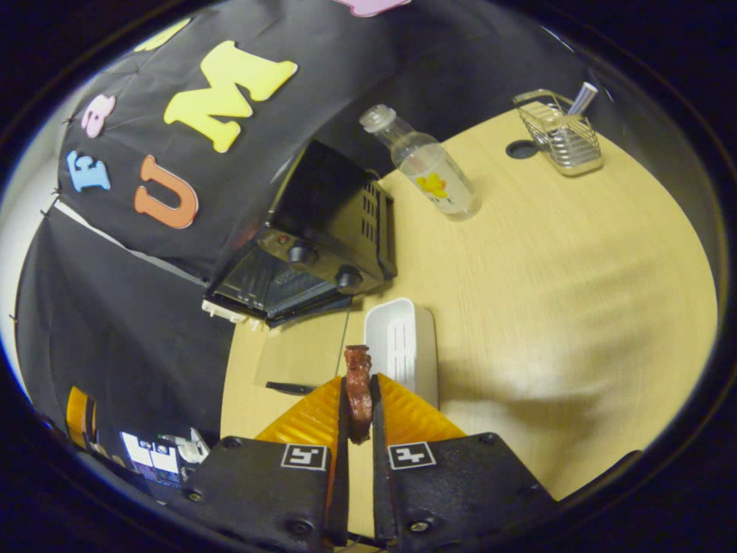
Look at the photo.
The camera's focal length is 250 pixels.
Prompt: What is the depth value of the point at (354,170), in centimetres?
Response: 38.1 cm from the camera.

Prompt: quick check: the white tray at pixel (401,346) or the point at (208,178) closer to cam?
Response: Closer: the white tray at pixel (401,346)

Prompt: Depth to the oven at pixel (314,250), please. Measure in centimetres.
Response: It's about 25.3 cm away.

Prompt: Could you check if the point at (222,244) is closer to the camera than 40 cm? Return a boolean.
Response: false

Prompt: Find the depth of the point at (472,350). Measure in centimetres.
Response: Looks like 24.7 cm.

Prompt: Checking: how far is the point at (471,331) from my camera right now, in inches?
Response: I'd estimate 10.2 in.

